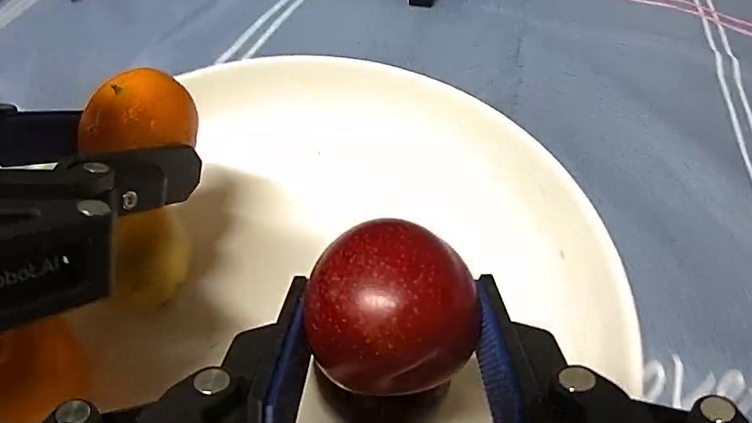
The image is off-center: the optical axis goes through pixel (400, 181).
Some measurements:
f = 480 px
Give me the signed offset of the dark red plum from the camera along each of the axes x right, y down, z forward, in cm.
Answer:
[-0.1, 2.7, 9.1]
